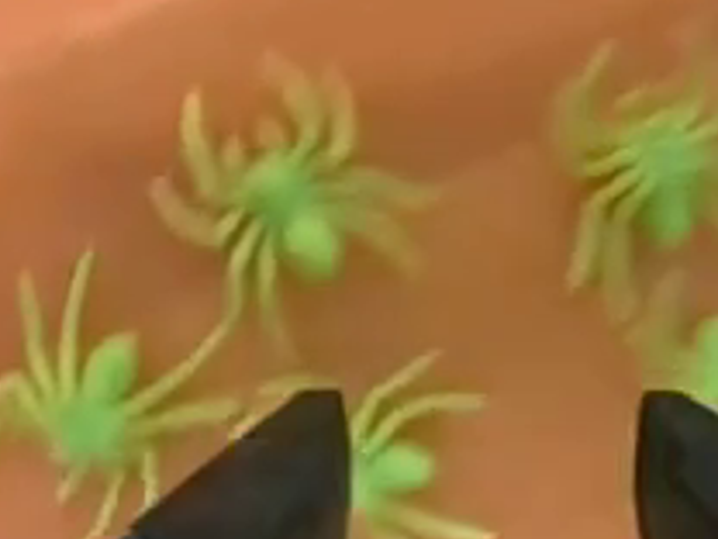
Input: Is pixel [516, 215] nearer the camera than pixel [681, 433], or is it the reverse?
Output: Pretty sure it's pixel [681, 433].
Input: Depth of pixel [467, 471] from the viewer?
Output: It's about 5.6 in away.
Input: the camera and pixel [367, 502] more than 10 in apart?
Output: No.
